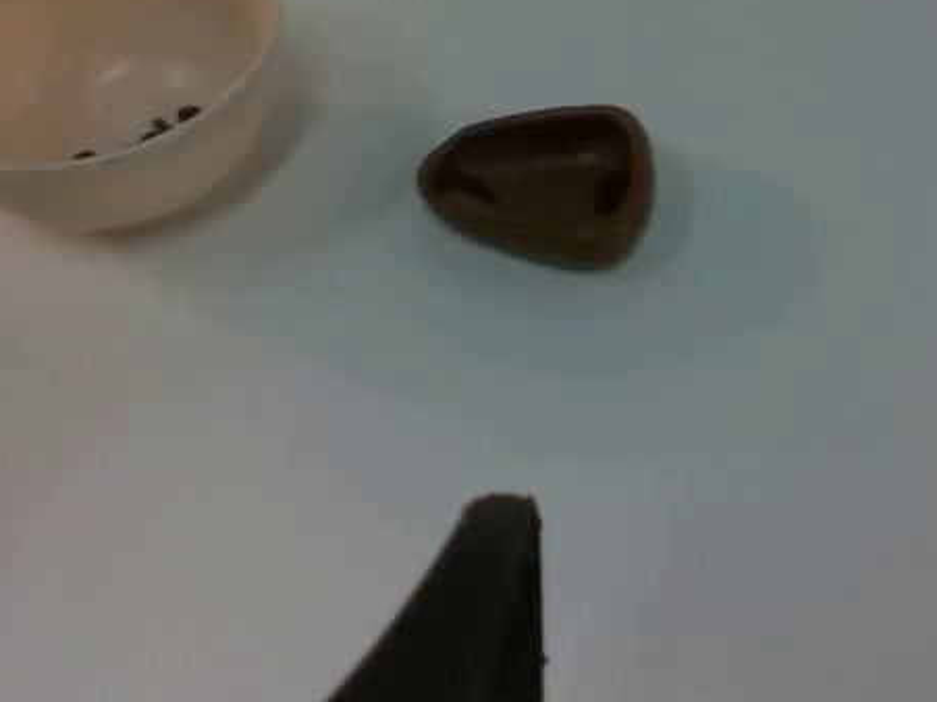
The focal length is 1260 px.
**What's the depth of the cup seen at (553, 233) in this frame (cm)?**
Approx. 48.2 centimetres.

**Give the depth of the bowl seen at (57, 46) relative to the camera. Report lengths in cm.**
Approx. 54.6 centimetres.

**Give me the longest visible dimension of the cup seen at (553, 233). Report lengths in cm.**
Approx. 9.4 centimetres.

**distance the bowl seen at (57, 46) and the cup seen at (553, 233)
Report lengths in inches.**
Approx. 9.3 inches.

